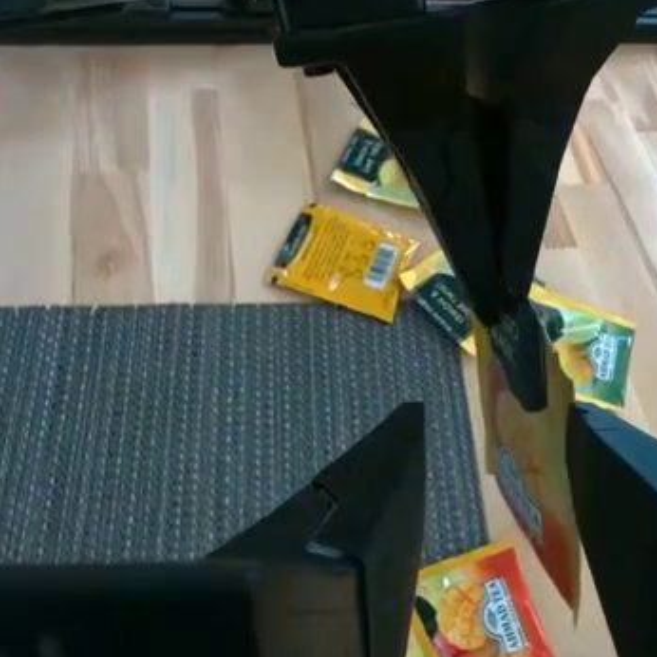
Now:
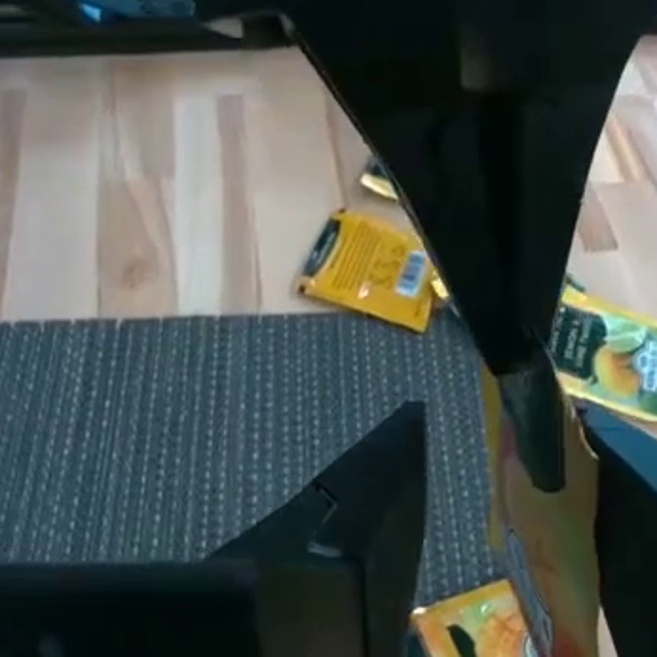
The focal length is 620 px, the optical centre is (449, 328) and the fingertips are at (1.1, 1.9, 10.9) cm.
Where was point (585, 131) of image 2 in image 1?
[558, 137]
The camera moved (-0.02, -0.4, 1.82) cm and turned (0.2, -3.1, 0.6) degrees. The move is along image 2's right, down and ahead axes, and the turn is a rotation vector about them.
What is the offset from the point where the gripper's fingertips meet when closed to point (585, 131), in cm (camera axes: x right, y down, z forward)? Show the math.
Same point in image 1: (558, 137)
Lens distortion: small
With the camera's turn undone = (558, 137) rotated by (-0.2, 3.1, -0.6) degrees = (591, 136)
Parallax in x = 591 − 585 = 6 px, too small to triangulate
Depth ≈ 9.3 cm
Right of the camera = (x − centre x) × depth / focal length = (585 − 449) × 9.3 / 620 = 2.0 cm
Down from the camera = (y − centre y) × depth / focal length = (131 − 328) × 9.3 / 620 = -3.0 cm
From the fingertips = (right, down, depth) − fingertips = (2.0, -3.0, 9.3) − (1.1, 1.9, 10.9) = (0.9, -4.9, -1.6) cm
Between the fingers? no
